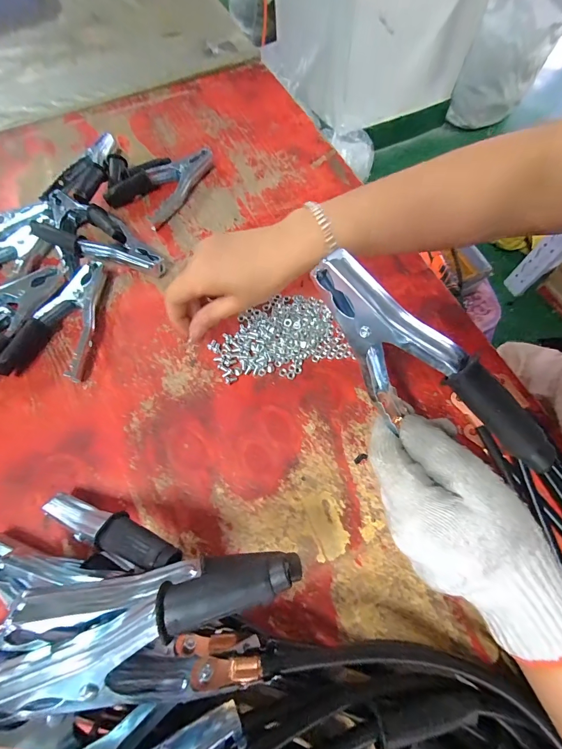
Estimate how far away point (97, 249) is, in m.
0.355
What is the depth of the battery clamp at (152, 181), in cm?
42.2
